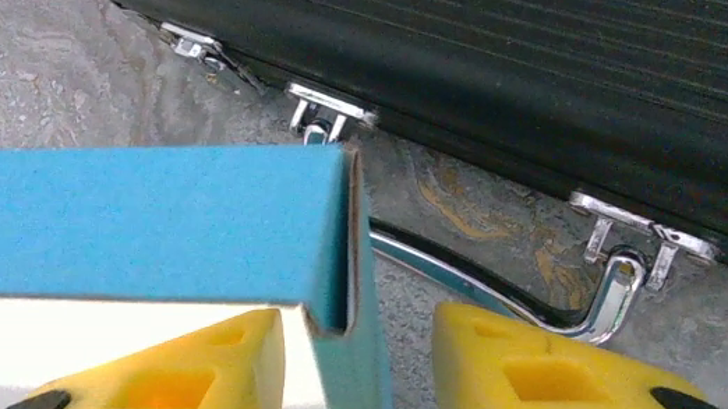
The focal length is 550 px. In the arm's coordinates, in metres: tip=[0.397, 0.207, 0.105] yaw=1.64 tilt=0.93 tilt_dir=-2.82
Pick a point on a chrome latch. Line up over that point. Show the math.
Chrome latch: pixel (675, 240)
Where the gripper would land: (359, 332)
Gap right in the image ≈ 0.062 m
Gap up in the image ≈ 0.021 m
Image right, in the arm's axes = (cos(yaw), sin(yaw)) = (cos(1.64), sin(1.64)) = (-0.069, 0.998)
Image up, in the arm's axes = (-sin(yaw), cos(yaw)) = (-0.998, -0.069)
Move = gap right × image right + gap up × image up = 0.062 × (-0.069, 0.998) + 0.021 × (-0.998, -0.069) = (-0.025, 0.060) m
Target = tip + move = (0.397, 0.207) + (-0.025, 0.060) = (0.372, 0.267) m
Length of the move = √((-0.025)² + 0.060²) = 0.065 m
Lined up before moving (within 0.02 m)? 0.065 ≥ 0.02, so no
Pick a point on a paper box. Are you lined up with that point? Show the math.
Paper box: pixel (62, 261)
Where the gripper would land: (359, 332)
Gap right in the image ≈ -0.020 m
Gap up in the image ≈ 0.005 m
Image right, in the arm's axes = (cos(yaw), sin(yaw)) = (cos(1.64), sin(1.64)) = (-0.069, 0.998)
Image up, in the arm's axes = (-sin(yaw), cos(yaw)) = (-0.998, -0.069)
Move = gap right × image right + gap up × image up = -0.020 × (-0.069, 0.998) + 0.005 × (-0.998, -0.069) = (-0.004, -0.020) m
Target = tip + move = (0.397, 0.207) + (-0.004, -0.020) = (0.393, 0.187) m
Length of the move = √((-0.004)² + (-0.020)²) = 0.02040 m
Lined up (within 0.02 m)? 0.02040 ≥ 0.02, so no
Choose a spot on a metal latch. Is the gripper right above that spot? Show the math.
Metal latch: pixel (191, 45)
Where the gripper would land: (359, 332)
Gap right in the image ≈ -0.068 m
Gap up in the image ≈ 0.095 m
Image right, in the arm's axes = (cos(yaw), sin(yaw)) = (cos(1.64), sin(1.64)) = (-0.069, 0.998)
Image up, in the arm's axes = (-sin(yaw), cos(yaw)) = (-0.998, -0.069)
Move = gap right × image right + gap up × image up = -0.068 × (-0.069, 0.998) + 0.095 × (-0.998, -0.069) = (-0.090, -0.074) m
Target = tip + move = (0.397, 0.207) + (-0.090, -0.074) = (0.307, 0.133) m
Length of the move = √((-0.090)² + (-0.074)²) = 0.117 m
Lined up (within 0.02 m)? 0.117 ≥ 0.02, so no
